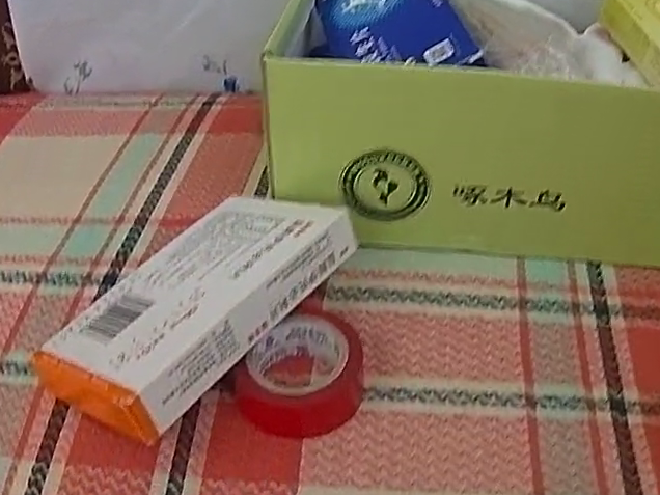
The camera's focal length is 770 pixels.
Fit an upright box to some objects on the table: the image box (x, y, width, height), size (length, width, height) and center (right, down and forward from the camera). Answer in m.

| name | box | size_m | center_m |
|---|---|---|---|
| red tape roll | [233, 307, 130, 131] | [0.043, 0.042, 0.018] | [-0.011, 0.045, 0.266] |

